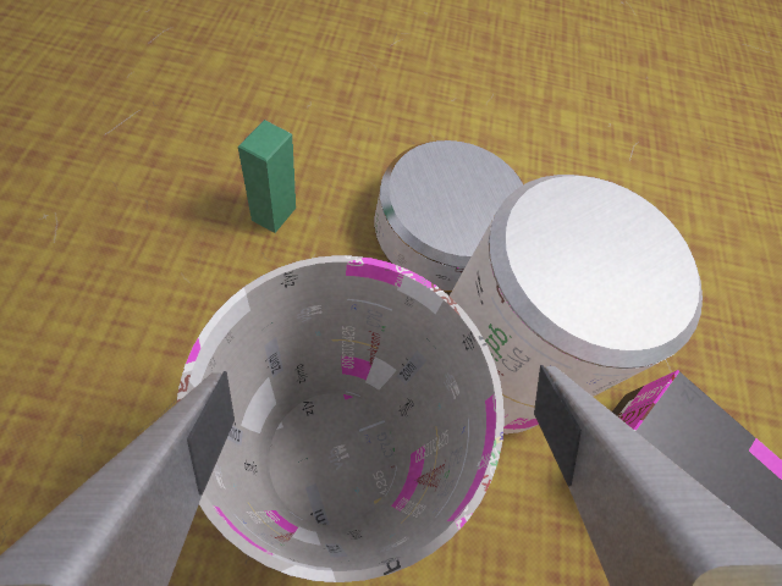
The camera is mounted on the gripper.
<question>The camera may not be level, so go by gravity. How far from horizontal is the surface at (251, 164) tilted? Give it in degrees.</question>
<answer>90</answer>
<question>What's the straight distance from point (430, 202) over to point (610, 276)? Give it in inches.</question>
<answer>4.7</answer>
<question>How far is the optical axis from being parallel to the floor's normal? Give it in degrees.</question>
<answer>28</answer>
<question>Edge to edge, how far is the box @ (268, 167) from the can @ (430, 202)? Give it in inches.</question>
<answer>1.8</answer>
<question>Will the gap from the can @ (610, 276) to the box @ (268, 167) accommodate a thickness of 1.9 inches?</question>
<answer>yes</answer>
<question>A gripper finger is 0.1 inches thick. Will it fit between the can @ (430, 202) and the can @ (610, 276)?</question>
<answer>yes</answer>
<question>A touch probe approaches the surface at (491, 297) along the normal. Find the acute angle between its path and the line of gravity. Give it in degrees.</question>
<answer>90</answer>
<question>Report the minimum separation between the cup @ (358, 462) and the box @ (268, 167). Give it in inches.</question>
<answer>3.3</answer>
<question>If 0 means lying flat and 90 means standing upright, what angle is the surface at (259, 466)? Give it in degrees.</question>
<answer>78</answer>
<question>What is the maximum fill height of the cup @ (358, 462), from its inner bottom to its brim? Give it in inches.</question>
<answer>4.1</answer>
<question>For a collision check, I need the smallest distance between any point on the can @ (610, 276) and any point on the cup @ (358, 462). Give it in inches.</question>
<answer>0.6</answer>
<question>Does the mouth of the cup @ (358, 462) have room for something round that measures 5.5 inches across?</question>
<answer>no</answer>
